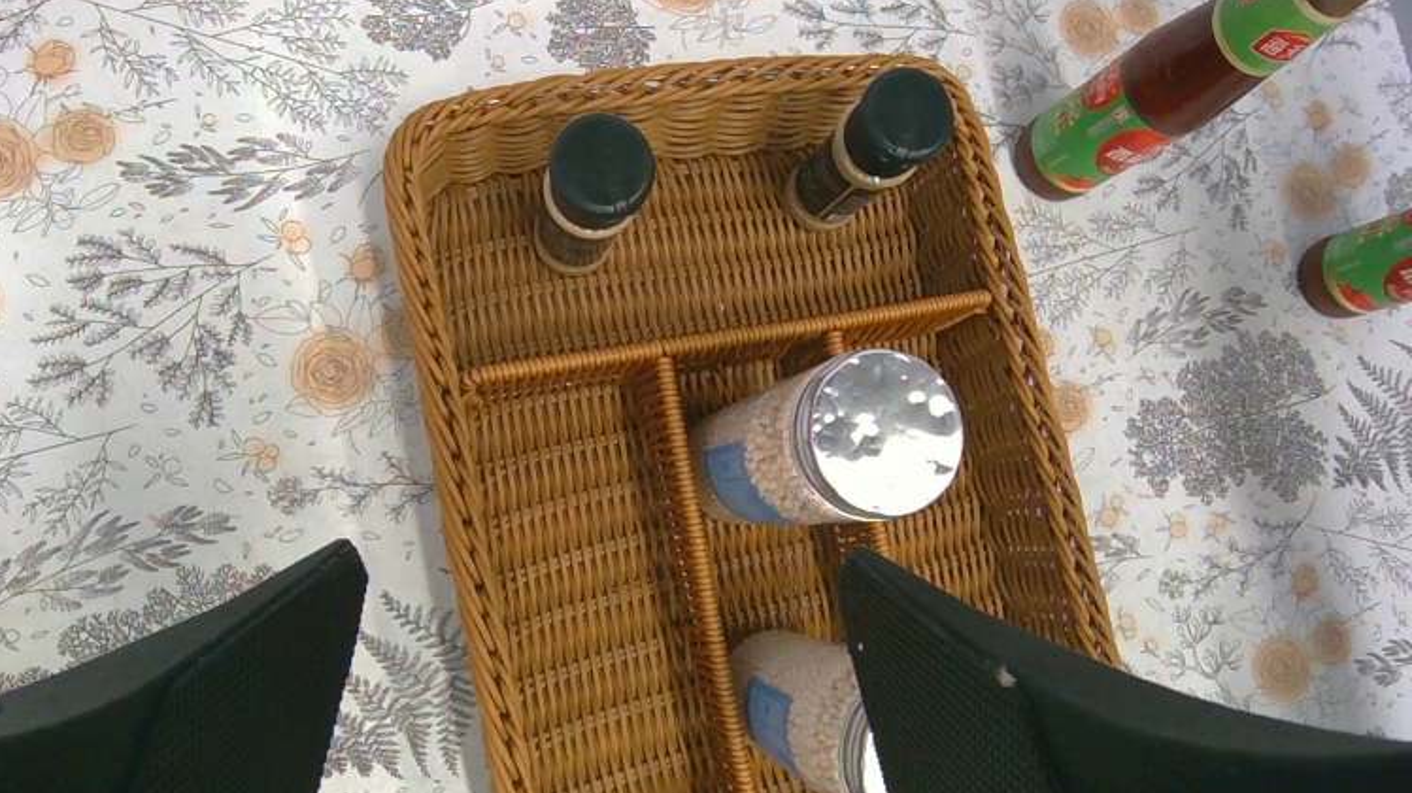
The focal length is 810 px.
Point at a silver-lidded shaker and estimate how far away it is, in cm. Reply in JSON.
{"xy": [837, 450], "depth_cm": 26.5}
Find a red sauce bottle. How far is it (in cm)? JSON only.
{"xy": [1197, 63], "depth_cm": 36.4}
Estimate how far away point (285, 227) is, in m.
0.394
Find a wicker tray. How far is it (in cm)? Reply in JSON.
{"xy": [614, 588], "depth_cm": 39.9}
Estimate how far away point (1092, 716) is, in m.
0.074
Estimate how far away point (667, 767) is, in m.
0.393
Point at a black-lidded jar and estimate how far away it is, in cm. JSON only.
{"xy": [603, 161], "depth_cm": 30.8}
